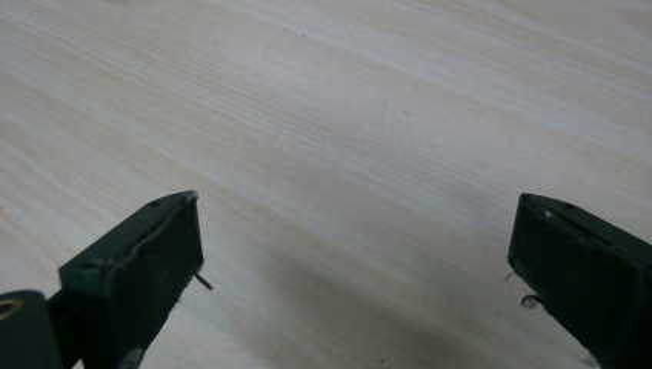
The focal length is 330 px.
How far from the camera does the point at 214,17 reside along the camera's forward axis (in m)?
0.168

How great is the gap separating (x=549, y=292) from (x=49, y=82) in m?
0.227

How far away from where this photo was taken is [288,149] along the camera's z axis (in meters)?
0.142

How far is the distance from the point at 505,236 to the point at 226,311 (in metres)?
0.108

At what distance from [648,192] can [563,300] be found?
8.3cm

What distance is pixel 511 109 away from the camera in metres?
0.136

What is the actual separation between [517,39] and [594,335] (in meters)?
0.126

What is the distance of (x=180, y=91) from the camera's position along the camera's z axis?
15.7 cm

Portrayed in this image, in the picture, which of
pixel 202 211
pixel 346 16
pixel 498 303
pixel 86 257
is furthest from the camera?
pixel 346 16

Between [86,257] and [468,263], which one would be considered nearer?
[86,257]

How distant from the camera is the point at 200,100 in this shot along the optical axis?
15.4 cm

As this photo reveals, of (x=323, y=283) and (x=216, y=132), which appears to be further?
(x=216, y=132)

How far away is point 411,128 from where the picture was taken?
0.139m

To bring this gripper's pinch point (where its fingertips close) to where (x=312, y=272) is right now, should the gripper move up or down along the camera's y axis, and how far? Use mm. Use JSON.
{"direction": "down", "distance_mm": 25}

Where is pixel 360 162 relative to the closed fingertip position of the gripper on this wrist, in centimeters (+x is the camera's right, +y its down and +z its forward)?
(0.6, -1.8, 2.5)

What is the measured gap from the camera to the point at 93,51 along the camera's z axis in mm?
171

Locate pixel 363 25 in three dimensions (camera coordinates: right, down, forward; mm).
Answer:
(18, -75, 157)

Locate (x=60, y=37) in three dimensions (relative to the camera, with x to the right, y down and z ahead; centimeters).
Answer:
(-14.1, -7.9, 17.6)

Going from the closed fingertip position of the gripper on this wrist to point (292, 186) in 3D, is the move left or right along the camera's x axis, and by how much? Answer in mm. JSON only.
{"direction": "left", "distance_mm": 22}

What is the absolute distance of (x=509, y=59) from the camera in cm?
14.3

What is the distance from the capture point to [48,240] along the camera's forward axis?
0.468 ft

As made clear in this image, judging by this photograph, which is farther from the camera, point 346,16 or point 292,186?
point 346,16

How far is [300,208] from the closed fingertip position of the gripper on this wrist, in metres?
0.029

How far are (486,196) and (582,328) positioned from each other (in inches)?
2.48

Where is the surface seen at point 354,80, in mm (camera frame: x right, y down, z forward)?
(13, -47, 149)

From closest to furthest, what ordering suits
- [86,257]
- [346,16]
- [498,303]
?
[86,257], [498,303], [346,16]
